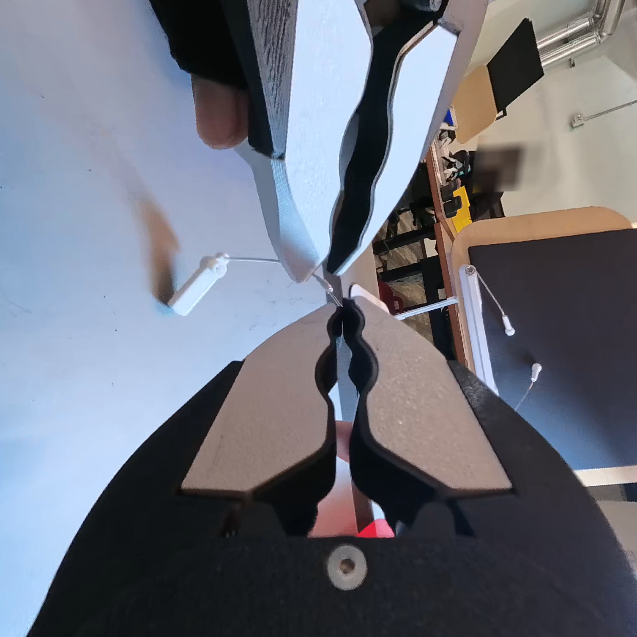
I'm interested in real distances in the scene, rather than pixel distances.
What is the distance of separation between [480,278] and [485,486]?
1.311ft

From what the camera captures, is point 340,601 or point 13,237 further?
point 13,237

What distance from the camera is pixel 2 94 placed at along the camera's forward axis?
0.581ft

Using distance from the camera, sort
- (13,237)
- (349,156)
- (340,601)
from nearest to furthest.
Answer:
(340,601) → (349,156) → (13,237)

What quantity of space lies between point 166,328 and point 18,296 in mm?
73

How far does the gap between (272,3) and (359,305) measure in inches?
3.17

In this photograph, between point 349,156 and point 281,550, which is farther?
point 349,156

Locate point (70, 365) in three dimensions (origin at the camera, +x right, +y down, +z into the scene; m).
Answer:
(-0.119, 0.023, 0.177)

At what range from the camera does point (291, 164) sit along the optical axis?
0.327 ft

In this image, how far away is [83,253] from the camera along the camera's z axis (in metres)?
0.19

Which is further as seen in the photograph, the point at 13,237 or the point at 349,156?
the point at 13,237

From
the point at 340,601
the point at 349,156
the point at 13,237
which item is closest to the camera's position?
the point at 340,601

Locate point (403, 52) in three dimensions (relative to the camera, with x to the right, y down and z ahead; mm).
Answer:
(26, -80, 103)

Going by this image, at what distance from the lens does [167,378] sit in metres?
0.22

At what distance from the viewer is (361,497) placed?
39.8 centimetres

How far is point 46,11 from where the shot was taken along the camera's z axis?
20.4 centimetres

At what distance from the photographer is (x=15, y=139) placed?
0.18 meters

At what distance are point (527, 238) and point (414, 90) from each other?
402 millimetres

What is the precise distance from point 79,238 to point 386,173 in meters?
0.17

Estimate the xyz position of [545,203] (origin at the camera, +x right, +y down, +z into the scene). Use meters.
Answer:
(2.807, -1.412, 3.981)

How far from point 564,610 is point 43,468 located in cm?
19.4

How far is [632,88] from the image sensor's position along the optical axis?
3.65 m

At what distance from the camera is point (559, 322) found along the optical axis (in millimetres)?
398
